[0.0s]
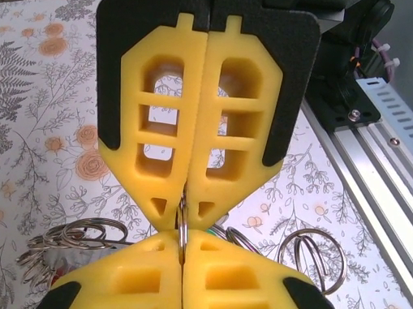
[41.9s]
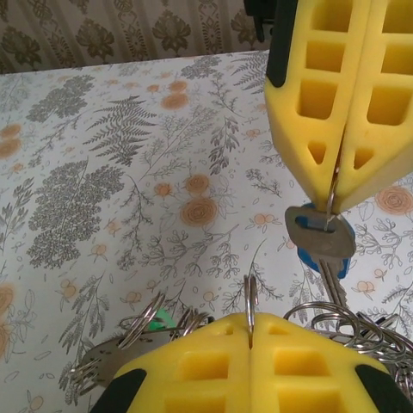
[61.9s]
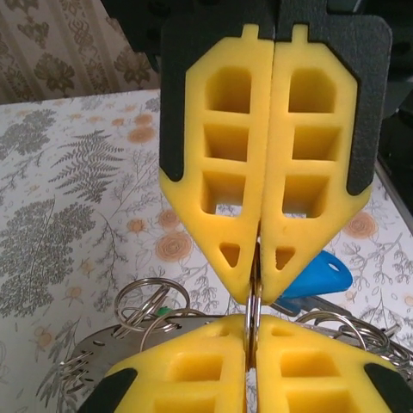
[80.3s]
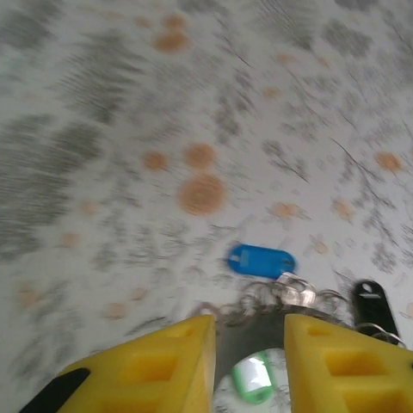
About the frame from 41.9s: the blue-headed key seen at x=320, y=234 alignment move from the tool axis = Right: 0.02 m and up: 0.02 m
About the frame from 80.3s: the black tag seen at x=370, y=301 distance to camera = 0.22 m
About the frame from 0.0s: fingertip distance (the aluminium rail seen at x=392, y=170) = 0.34 m
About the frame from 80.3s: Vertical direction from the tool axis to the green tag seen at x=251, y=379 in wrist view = Down
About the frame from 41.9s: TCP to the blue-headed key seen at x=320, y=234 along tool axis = 0.02 m
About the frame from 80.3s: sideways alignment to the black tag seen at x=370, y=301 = Right: 0.08 m
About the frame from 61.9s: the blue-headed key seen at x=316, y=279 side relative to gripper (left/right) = Right
